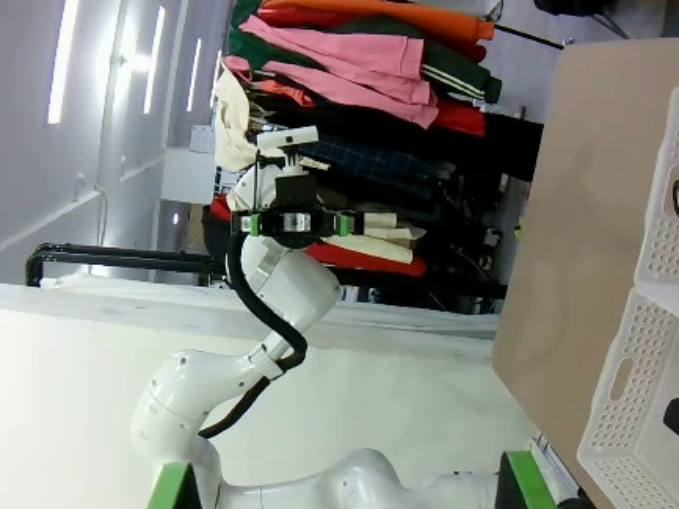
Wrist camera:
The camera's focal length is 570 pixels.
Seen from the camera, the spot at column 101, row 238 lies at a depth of 408 cm.
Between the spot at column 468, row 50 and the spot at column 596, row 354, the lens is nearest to the spot at column 596, row 354.
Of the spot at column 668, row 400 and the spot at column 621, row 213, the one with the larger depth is the spot at column 621, row 213.
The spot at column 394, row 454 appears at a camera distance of 206 cm.
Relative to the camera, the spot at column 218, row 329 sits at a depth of 188 cm.
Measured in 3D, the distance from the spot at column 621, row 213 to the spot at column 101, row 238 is 405 cm.
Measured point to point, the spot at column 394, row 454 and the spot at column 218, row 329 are 82 cm apart.
